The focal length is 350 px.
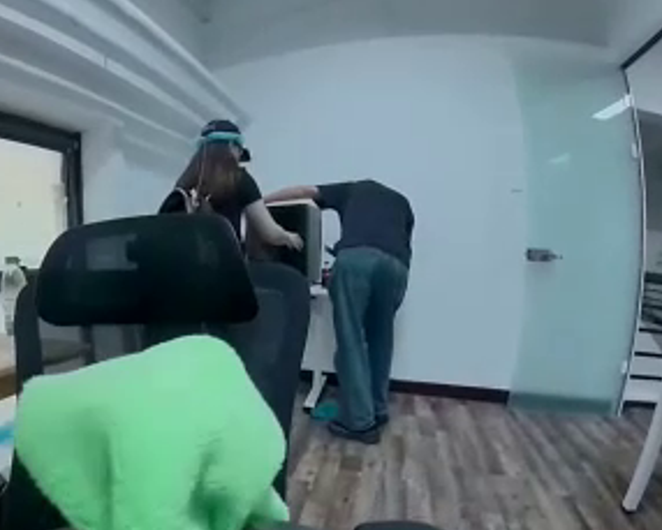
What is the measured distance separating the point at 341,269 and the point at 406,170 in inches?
48.07

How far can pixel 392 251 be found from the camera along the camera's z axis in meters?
2.067

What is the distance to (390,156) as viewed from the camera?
9.339 feet

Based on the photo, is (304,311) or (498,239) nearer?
(304,311)

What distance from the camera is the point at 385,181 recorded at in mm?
2842

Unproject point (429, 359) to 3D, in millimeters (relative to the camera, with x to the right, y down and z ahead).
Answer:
(787, 704, 2786)

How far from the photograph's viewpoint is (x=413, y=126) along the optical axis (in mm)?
2831

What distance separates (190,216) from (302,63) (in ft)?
9.528

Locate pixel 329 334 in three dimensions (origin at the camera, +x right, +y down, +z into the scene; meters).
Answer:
(0.004, 0.520, 2.699)

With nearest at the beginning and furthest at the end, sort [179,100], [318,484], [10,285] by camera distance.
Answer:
[10,285] → [318,484] → [179,100]

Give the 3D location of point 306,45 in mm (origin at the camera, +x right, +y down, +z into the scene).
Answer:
(-89, -1869, 2921)

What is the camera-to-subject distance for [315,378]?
258.3 centimetres

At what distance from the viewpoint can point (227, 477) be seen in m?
0.078

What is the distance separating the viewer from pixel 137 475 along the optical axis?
5.8 cm

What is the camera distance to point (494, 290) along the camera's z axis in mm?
2737

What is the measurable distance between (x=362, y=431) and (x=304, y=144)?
7.168ft

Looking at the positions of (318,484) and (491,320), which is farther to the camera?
(491,320)

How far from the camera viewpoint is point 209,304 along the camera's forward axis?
1.646ft

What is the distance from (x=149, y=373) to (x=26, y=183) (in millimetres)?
2107

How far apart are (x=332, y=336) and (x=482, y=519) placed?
5.368ft

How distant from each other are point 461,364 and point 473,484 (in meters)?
1.260

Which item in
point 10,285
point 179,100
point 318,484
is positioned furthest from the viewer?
point 179,100

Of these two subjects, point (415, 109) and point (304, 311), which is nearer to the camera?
point (304, 311)
